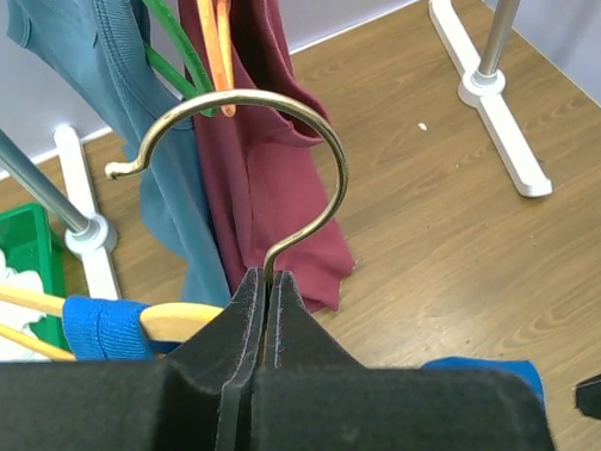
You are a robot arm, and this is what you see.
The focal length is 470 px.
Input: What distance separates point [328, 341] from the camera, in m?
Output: The distance between the lens and point [328, 341] is 0.089 m.
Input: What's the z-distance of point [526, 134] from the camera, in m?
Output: The range from the camera to point [526, 134] is 0.626 m.
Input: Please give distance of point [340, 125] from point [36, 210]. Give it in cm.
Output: From point [340, 125] to point [36, 210] it is 40.8 cm.
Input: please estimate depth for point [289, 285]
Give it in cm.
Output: Point [289, 285] appears at a camera distance of 12.7 cm.
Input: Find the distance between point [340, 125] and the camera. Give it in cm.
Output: In camera coordinates, point [340, 125] has a depth of 65.6 cm.
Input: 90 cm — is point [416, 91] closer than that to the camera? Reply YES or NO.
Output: YES.
